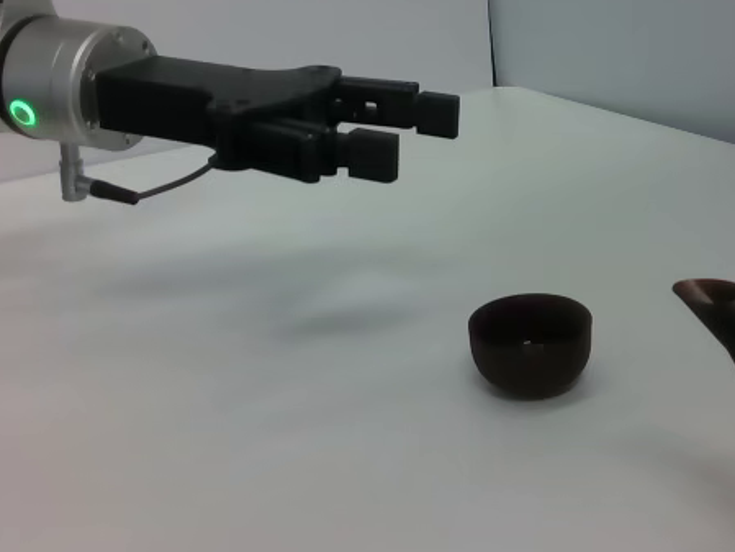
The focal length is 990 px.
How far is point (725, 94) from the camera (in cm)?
73.2
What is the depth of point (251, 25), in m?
0.830
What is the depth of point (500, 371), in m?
0.396
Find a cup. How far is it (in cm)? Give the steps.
Pixel: (531, 344)
Edges: (470, 347), (591, 347)
Size in pixels = 591 - 470 = 121 px
Physical size: about 4.9 cm
Distance from the camera = focal length * physical size / size in pixels = 990 * 4.9 / 121 = 40.1 cm
